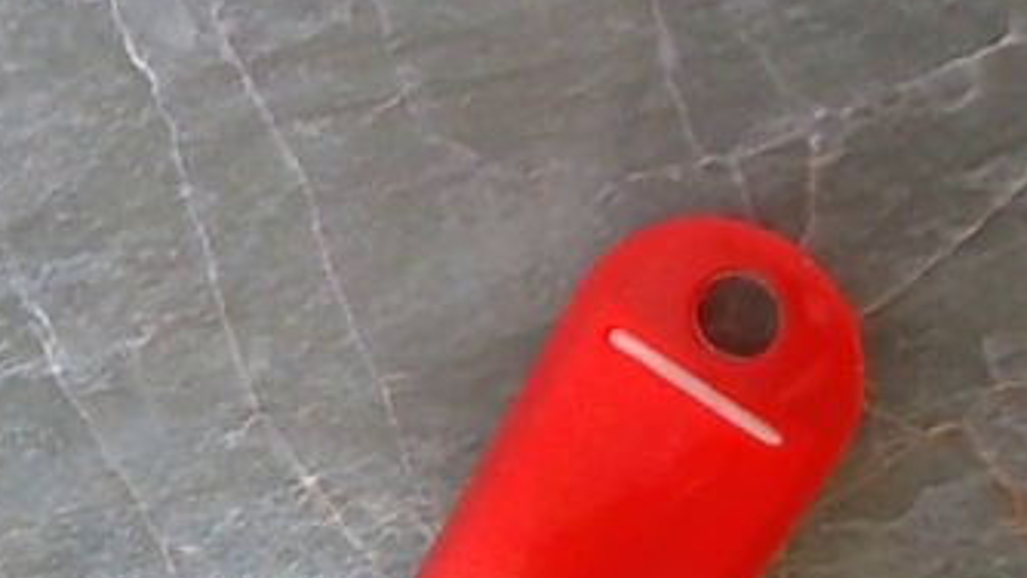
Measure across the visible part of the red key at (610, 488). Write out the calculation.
Real span: about 2.1 cm
Edge pixels: (501, 427), (762, 572)
Span in the image = sqrt((762 - 501)^2 + (572 - 427)^2) = 299 px
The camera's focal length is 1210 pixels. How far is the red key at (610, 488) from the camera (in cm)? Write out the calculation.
Distance = focal length * real span / span in the image = 1210 * 2.1 / 299 = 8.5 cm
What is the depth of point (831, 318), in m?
0.080
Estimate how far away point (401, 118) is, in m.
0.089
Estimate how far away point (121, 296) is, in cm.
9.8
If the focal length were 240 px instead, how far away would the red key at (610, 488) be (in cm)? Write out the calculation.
Distance = focal length * real span / span in the image = 240 * 2.1 / 299 = 1.7 cm
